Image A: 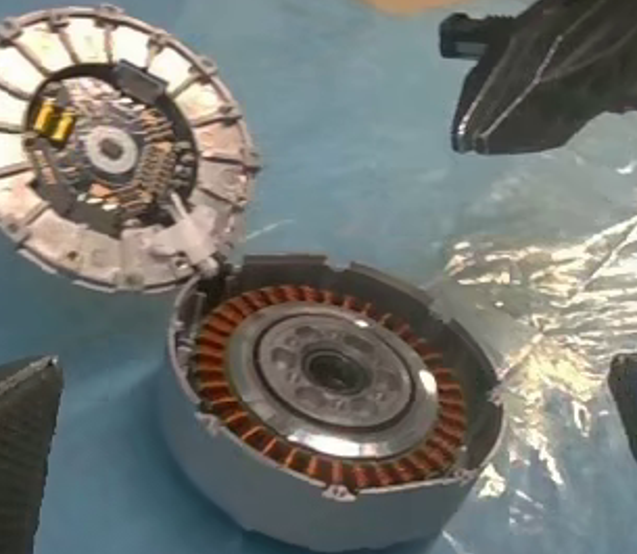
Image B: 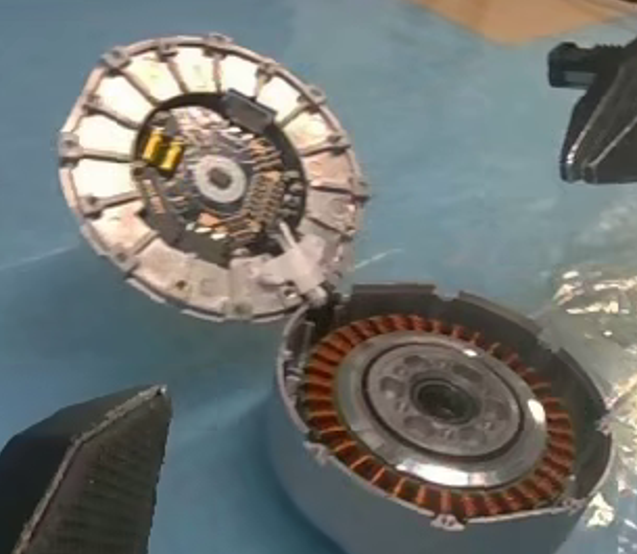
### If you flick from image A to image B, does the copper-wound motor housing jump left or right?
Right

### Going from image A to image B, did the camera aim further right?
No

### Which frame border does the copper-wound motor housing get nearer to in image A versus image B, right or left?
Left

